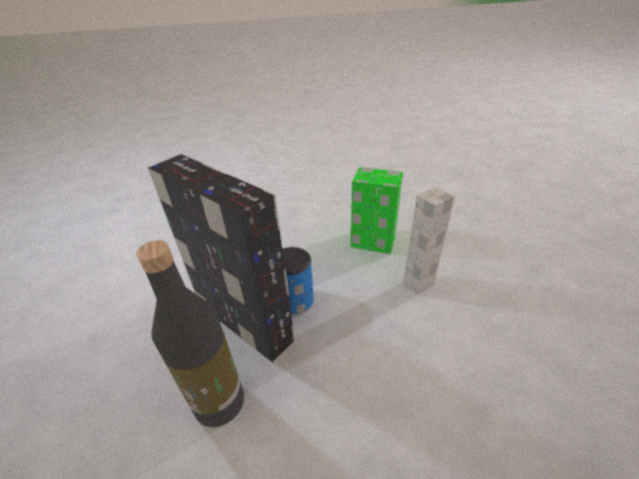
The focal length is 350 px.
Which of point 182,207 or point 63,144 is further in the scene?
point 63,144

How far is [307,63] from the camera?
2262mm

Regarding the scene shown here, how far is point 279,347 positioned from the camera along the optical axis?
0.574 metres

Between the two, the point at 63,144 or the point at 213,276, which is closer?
the point at 213,276

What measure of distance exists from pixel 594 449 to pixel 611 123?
132.4 centimetres

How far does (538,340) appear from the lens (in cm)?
59.0

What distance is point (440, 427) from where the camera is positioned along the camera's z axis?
48.8cm

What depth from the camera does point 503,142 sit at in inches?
47.70

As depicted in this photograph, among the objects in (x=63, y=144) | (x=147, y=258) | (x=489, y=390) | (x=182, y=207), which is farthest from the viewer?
(x=63, y=144)

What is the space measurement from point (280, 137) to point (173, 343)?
1.066m

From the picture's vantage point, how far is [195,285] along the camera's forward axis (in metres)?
0.633

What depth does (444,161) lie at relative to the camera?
1117 mm

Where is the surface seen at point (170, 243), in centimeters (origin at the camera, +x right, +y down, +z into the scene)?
(-35.7, 1.1, 83.6)

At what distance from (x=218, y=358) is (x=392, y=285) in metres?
0.390

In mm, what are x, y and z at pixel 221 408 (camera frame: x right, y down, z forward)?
(-134, 230, 476)

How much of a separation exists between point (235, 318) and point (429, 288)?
37.7cm

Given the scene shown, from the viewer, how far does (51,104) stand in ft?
5.799

